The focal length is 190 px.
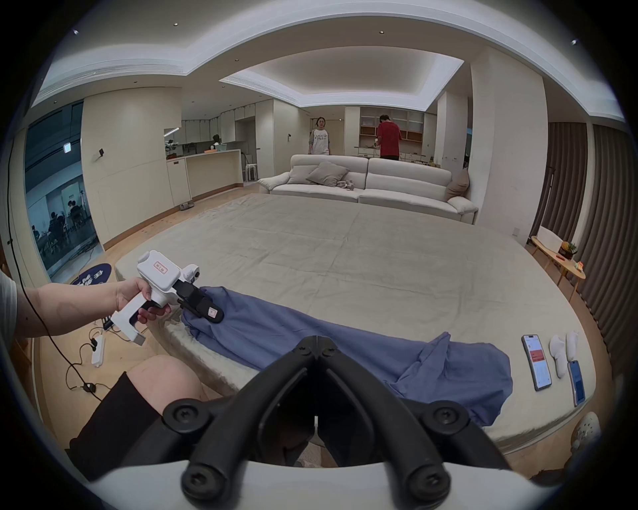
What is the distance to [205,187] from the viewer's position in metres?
3.34

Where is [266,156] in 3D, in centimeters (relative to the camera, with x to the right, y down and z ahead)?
(-141.7, -265.1, 452.3)

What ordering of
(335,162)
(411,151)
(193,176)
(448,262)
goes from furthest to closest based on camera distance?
(411,151)
(193,176)
(335,162)
(448,262)

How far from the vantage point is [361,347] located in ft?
0.91

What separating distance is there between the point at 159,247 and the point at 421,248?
1.09 m

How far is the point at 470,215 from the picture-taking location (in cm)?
153.2

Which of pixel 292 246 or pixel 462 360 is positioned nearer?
pixel 462 360

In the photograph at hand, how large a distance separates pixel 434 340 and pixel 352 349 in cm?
15.1

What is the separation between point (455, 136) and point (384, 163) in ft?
6.42

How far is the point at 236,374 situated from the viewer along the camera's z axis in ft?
0.85

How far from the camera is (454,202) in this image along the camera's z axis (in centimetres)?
172.7

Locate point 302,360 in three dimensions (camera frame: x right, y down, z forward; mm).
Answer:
(-9, 53, 85)

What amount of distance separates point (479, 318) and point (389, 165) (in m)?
2.33

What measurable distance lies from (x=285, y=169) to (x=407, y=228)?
205.78 inches

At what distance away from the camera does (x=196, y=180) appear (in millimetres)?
3055

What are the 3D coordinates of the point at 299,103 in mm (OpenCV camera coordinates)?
(-612, -4628, 4537)

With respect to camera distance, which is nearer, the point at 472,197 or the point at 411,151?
the point at 472,197

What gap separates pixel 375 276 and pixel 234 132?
597.2 centimetres

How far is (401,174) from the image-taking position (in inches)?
84.70

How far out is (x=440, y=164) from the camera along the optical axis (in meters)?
2.87

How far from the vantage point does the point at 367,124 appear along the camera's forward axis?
4.67 metres

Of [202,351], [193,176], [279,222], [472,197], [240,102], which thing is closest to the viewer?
[202,351]

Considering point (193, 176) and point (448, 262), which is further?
point (193, 176)
